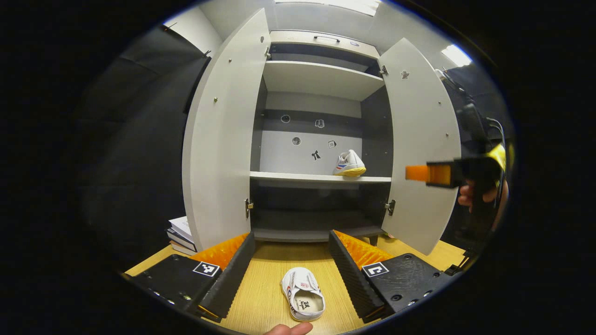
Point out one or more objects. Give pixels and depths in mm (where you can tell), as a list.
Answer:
- wooden tabletop (260,298)
- cabinet (321,79): 452 mm

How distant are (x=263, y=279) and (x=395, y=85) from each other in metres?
0.76

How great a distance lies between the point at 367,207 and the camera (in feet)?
1.74

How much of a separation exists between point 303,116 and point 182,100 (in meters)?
0.70

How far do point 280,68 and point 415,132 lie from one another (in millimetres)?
462

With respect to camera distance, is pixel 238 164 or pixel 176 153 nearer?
pixel 238 164

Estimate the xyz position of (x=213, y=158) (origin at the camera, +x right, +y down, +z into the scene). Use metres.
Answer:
(-0.115, -0.018, 0.182)

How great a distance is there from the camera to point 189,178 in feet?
0.43

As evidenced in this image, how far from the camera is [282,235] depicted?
0.39 meters

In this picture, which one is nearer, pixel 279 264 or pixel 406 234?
pixel 406 234

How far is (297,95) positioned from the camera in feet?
1.98

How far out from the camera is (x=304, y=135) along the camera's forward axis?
0.63m

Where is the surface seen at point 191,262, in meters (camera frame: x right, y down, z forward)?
(-0.071, 0.071, 0.062)

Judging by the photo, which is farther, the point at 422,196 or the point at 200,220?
the point at 422,196

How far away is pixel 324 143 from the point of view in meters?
0.64

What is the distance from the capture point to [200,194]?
0.15 metres

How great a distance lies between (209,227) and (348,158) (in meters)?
0.35

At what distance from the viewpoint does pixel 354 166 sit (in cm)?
35.3
